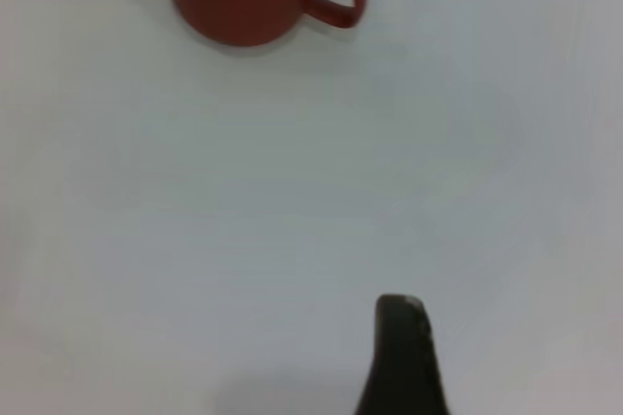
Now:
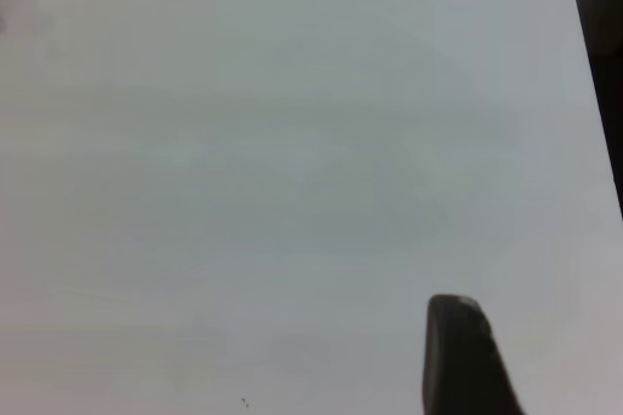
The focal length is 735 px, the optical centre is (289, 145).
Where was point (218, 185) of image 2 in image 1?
[259, 223]
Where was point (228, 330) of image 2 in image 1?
[210, 395]
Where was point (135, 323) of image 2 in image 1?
[117, 349]
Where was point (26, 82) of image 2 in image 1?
[94, 19]
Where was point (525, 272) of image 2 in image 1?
out of view
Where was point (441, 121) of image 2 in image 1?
[528, 240]
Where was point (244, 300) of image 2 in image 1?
[239, 367]
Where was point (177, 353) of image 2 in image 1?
[149, 400]
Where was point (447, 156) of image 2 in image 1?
[518, 285]
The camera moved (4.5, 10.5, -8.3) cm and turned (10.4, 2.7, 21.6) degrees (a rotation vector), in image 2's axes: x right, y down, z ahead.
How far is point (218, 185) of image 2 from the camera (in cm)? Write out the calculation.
Same point in image 1: (259, 223)
Lens distortion: small
Without the rotation = (259, 223) rotated by (-10.4, -2.7, -21.6) degrees = (281, 372)
Parallax in y = 372 − 185 = 187 px
Pixels from centre = 372 − 145 = 227 px
Depth = (focal length × move down − pixels from centre × move ahead) ÷ parallax = (735 × 10.5 − 227 × (-8.3)) ÷ 187 = (7717.5 − (-1884.1)) ÷ 187 = 9601.6 ÷ 187 = 51.3 cm
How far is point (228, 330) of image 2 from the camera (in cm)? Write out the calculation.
Same point in image 1: (210, 395)
Lens distortion: small
Without the rotation = (210, 395) rotated by (-10.4, -2.7, -21.6) degrees = (300, 573)
Parallax in y = 573 − 330 = 243 px
Pixels from centre = 573 − 145 = 428 px
Depth = (focal length × move down − pixels from centre × move ahead) ÷ parallax = (735 × 10.5 − 428 × (-8.3)) ÷ 243 = (7717.5 − (-3552.4)) ÷ 243 = 11269.9 ÷ 243 = 46.4 cm
